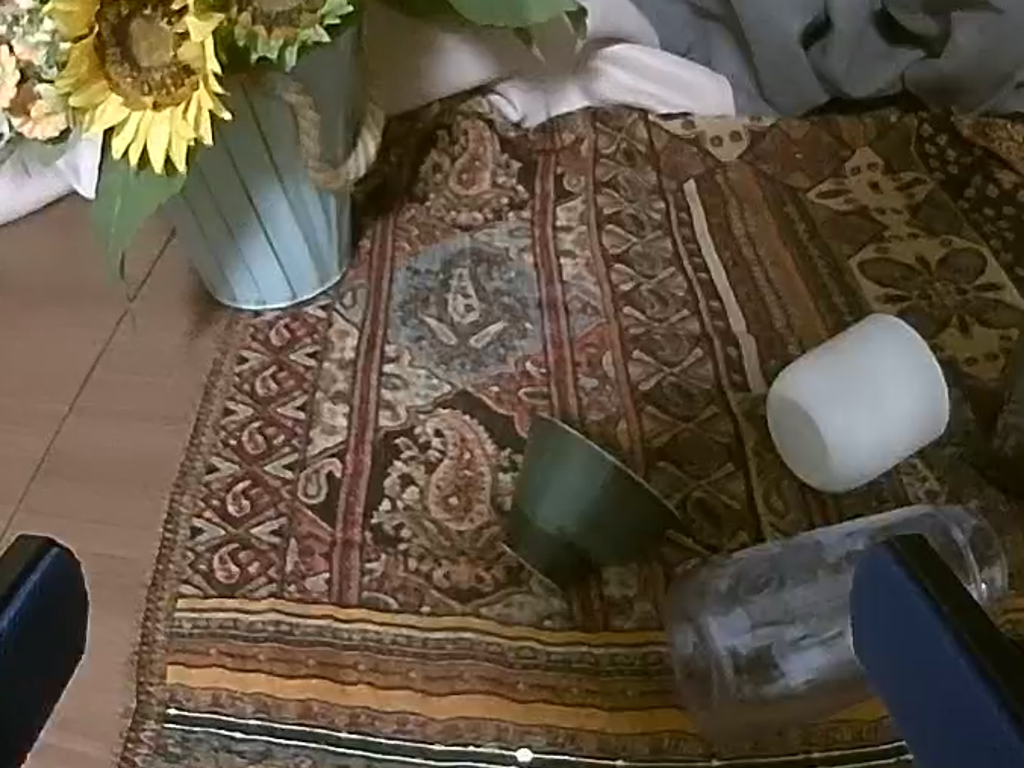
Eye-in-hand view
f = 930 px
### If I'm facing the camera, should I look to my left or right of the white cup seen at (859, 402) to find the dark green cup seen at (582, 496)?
right

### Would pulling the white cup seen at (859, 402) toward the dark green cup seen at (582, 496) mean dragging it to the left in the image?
yes

